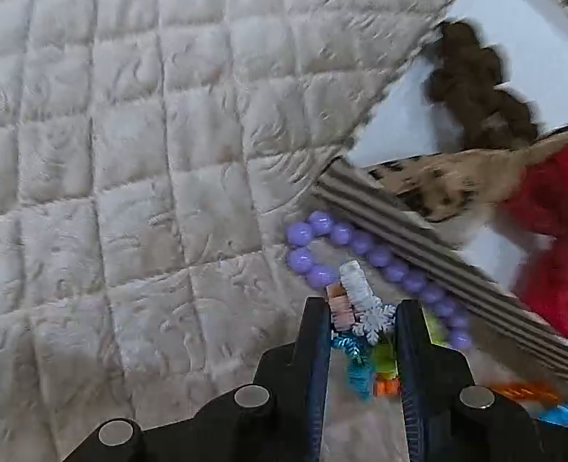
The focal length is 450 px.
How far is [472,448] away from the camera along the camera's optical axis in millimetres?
67

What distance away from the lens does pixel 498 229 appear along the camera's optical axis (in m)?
0.194

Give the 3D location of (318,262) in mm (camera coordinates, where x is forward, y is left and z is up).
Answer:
(170, -13, -12)

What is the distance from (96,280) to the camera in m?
0.148

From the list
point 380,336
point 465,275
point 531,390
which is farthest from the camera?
point 531,390

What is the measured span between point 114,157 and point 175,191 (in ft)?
0.091

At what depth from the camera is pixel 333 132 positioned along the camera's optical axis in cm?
18.8

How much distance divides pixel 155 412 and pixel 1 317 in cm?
6.4

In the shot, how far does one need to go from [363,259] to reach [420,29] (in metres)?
0.133

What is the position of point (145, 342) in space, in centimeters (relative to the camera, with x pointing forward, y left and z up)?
(14.7, 4.9, -3.8)

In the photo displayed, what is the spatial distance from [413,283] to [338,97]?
0.088 m

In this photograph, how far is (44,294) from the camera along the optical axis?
0.463 feet

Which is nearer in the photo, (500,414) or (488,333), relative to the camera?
(500,414)

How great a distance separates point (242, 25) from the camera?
0.623 feet

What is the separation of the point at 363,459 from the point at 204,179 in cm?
12.3

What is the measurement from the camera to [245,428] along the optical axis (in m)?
0.074

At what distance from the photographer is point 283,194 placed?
0.175 meters

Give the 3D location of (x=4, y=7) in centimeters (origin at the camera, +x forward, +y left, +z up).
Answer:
(15.9, 13.5, 9.8)

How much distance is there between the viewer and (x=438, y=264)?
159mm

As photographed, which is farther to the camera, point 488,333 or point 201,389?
point 488,333

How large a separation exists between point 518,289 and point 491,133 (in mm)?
75

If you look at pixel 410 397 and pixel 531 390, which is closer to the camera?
pixel 410 397

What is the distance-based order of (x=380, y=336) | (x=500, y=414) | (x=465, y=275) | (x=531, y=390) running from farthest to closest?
(x=531, y=390), (x=465, y=275), (x=380, y=336), (x=500, y=414)
